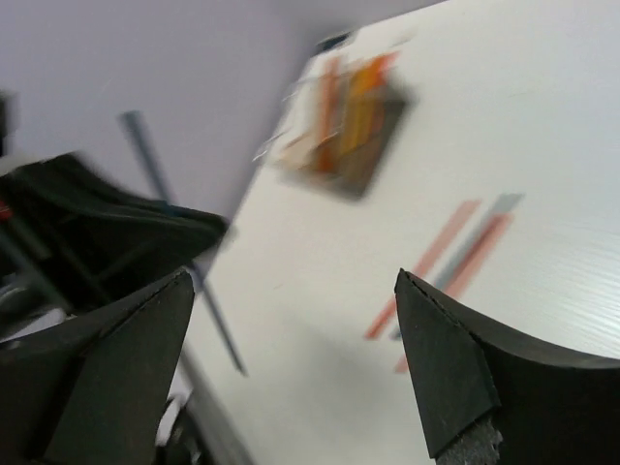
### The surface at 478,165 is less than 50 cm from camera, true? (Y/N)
Y

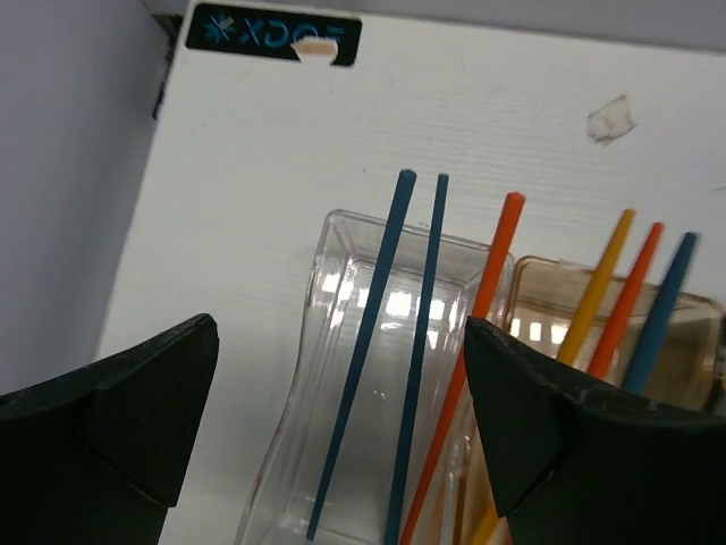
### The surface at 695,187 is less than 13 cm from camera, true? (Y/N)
N

